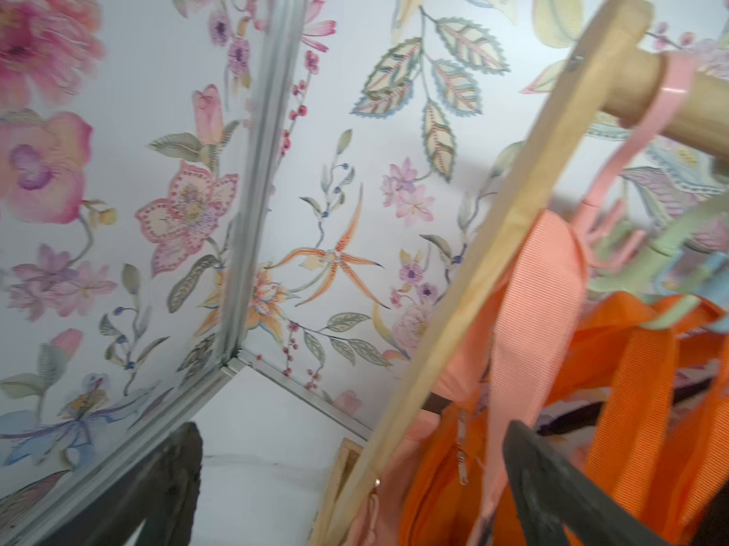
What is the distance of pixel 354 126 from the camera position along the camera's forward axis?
1.461 ft

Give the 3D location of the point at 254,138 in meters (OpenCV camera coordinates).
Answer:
(-0.171, -0.195, 0.463)

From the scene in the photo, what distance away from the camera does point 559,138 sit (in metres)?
0.166

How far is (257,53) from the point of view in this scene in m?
0.407

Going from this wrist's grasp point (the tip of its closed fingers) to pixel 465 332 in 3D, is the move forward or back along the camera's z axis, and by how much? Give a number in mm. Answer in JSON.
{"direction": "forward", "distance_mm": 129}

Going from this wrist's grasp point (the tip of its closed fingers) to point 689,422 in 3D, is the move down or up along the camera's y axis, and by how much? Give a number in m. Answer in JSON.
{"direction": "down", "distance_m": 0.037}

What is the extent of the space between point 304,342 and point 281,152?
33.6 cm

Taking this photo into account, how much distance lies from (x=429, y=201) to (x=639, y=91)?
0.296 meters

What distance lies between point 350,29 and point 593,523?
0.493 meters

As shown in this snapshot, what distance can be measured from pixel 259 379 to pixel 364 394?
208 millimetres

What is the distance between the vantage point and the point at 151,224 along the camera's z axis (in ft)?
1.243

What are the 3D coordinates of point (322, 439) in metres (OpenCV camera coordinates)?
(-0.076, 0.276, 0.549)

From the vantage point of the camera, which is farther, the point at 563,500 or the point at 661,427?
the point at 661,427

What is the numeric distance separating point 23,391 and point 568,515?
49.7 cm

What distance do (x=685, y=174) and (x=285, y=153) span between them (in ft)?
1.692

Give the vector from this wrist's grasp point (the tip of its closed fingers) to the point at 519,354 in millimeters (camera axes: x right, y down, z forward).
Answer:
(94, -4, 89)

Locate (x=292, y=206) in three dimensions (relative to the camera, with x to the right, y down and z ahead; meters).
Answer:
(-0.123, -0.108, 0.518)

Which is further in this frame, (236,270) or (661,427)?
(236,270)

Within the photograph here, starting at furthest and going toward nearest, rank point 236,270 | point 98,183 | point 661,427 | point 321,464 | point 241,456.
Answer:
1. point 236,270
2. point 321,464
3. point 241,456
4. point 98,183
5. point 661,427

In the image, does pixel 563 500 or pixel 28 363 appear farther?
pixel 28 363

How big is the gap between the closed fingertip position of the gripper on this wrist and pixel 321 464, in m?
0.490

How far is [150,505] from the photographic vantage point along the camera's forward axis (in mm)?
73

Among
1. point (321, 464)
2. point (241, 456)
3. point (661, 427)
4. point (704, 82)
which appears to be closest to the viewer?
point (704, 82)

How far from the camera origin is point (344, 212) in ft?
1.623

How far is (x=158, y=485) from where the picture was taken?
0.075 metres

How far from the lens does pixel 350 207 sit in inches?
19.26

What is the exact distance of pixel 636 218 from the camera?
1.261 feet
